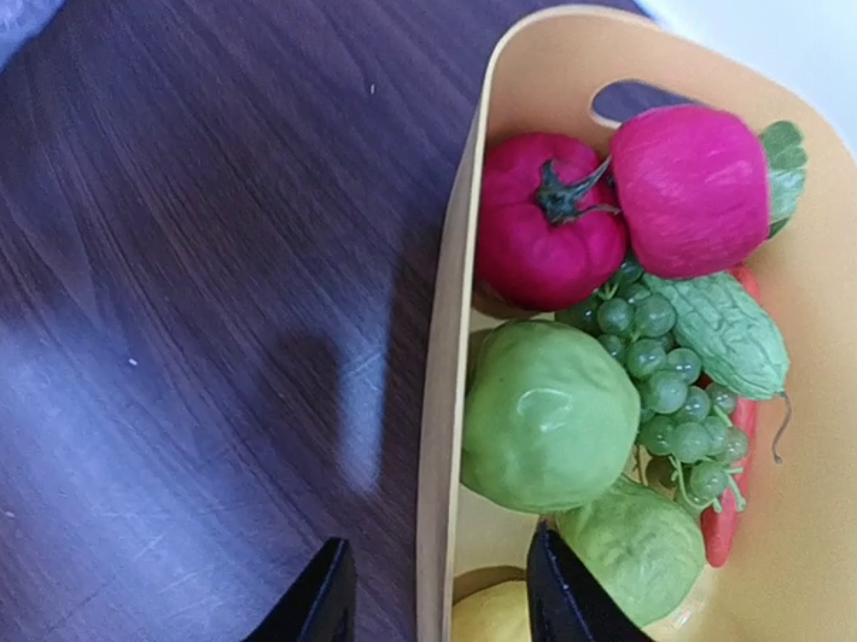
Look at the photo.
L/R of the lemon seen at column 491, row 614 w.r.t. gripper - Right.
the lemon seen at column 491, row 614 vertical alignment error from the gripper's centerline, hand camera - Down: 95 mm.
Up or down in image to aim the gripper at the basket seen at column 800, row 578 - Down.
depth of the lemon seen at column 491, row 614 - 164 mm.
the basket seen at column 800, row 578 horizontal offset from tool tip - Right: 187 mm.
